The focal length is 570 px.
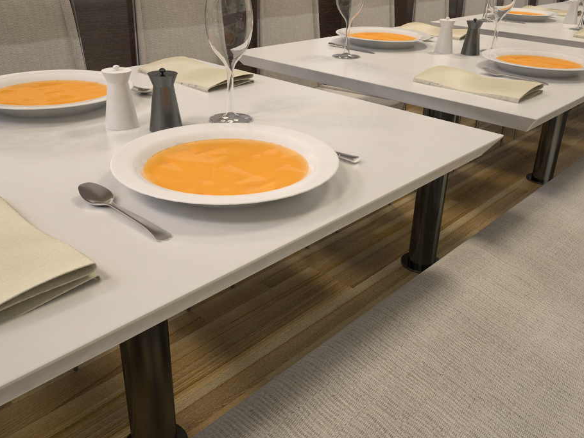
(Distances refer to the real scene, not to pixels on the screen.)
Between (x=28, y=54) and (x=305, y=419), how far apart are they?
1385 millimetres

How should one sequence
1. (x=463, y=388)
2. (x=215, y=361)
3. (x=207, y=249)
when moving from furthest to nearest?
(x=215, y=361) → (x=463, y=388) → (x=207, y=249)

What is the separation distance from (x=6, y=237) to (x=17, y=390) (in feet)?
0.68

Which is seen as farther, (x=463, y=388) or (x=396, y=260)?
(x=396, y=260)

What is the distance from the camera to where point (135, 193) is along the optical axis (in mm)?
769

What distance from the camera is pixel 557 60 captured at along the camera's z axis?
1.62 metres

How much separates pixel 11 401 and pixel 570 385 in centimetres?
129

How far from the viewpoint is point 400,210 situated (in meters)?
2.50

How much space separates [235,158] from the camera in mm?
841

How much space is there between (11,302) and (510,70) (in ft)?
4.66

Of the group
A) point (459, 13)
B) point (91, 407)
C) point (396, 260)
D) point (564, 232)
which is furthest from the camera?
point (459, 13)

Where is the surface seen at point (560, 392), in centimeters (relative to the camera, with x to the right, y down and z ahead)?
(42, 27, 88)

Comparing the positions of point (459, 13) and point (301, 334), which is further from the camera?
point (459, 13)

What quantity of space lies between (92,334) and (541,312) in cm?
82

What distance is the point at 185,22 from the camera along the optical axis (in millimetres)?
1995

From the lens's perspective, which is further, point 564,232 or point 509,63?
point 509,63

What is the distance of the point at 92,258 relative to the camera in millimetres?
616

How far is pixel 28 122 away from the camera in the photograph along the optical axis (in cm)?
103

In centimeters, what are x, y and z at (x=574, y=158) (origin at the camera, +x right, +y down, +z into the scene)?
(158, -34, 316)

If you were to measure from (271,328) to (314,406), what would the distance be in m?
0.98

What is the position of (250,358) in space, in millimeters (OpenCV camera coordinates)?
(-116, 392, 1617)

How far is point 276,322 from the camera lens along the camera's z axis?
1.77 metres

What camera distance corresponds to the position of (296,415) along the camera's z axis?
29.7 inches
